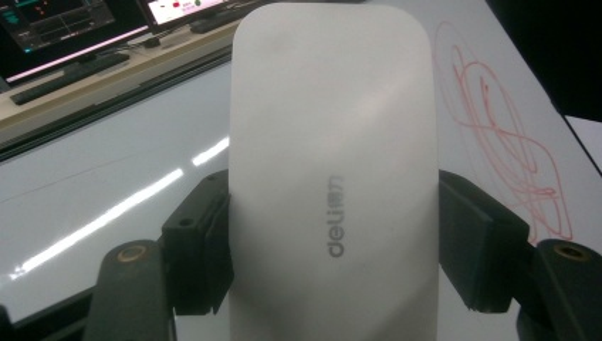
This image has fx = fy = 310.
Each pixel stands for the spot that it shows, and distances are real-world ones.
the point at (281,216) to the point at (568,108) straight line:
57.0 centimetres
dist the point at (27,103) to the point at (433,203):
147.6 centimetres
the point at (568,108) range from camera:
46.5 centimetres
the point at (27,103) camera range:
111.1 centimetres
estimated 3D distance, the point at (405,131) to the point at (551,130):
24.7 centimetres
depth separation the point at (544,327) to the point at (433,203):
2.8 centimetres
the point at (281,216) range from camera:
8.6 centimetres
